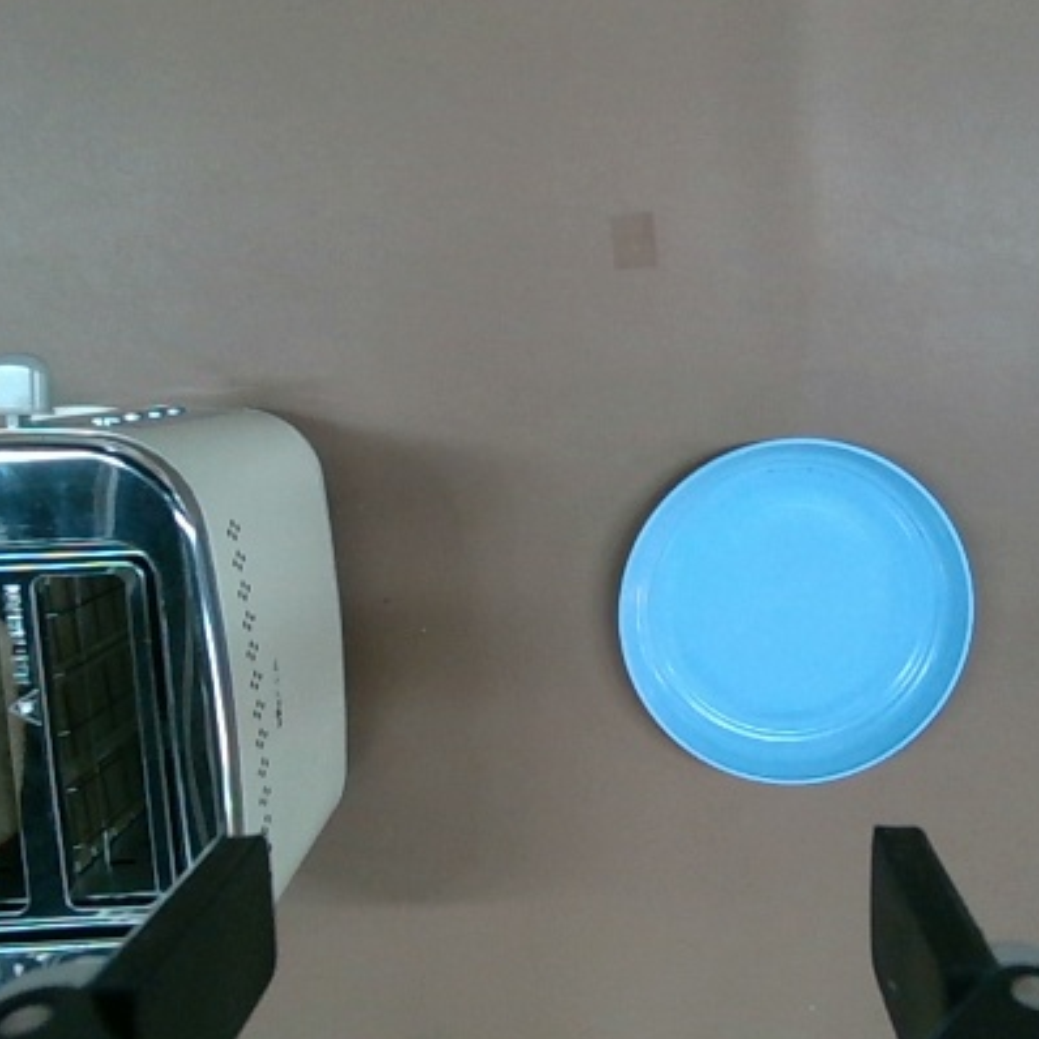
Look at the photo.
Q1. What's the blue plate at 800,606's width (cm)? No need to be exact.
A1. 20

Q2. Who is nearer to the camera, the toaster at 150,546 or the blue plate at 800,606?
A2. toaster

